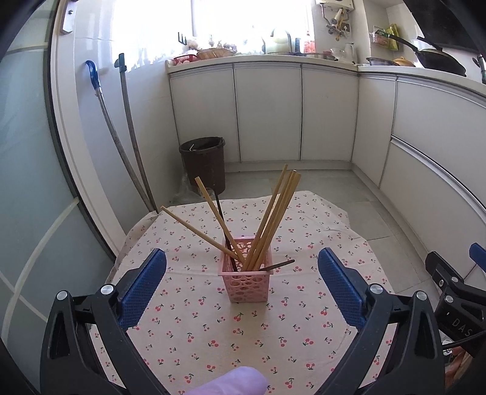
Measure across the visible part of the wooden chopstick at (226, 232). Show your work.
Real size ≈ 15.4 cm
Edge pixels: (197, 177), (243, 262)
Size in the image = √((243 - 197)² + (262 - 177)²) = 97 px
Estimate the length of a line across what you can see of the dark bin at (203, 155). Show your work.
Real size ≈ 22.5 cm
Edge pixels: (183, 165), (224, 165)
Size in the image = 224 - 183 = 41 px
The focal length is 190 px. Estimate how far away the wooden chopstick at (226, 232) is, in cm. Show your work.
Depth = focal length × real size / size in the image = 190 × 15.4 / 97 = 30.2 cm
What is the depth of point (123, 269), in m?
0.36
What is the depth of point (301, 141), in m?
1.14
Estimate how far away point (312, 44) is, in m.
1.13
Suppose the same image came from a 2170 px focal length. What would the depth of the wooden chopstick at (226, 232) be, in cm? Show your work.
Depth = focal length × real size / size in the image = 2170 × 15.4 / 97 = 344.5 cm
